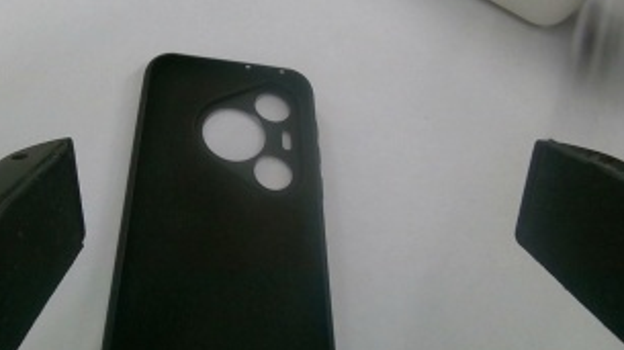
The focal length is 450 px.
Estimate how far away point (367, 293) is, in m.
0.18
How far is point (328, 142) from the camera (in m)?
0.21
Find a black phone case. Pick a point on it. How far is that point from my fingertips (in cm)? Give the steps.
Where the fingertips would meet: at (291, 155), depth ≈ 11.2 cm
Black phone case: at (219, 324), depth ≈ 15.8 cm
Ahead = object depth - fingertip depth = 15.8 - 11.2 = 4.6 cm
Right of the fingertips ≈ -2.1 cm
Down from the fingertips ≈ 6.1 cm
Distance = √(ahead² + right² + down²) = √(4.6² + (-2.1)² + 6.1²) = 7.9 cm
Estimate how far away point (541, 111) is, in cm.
26.0
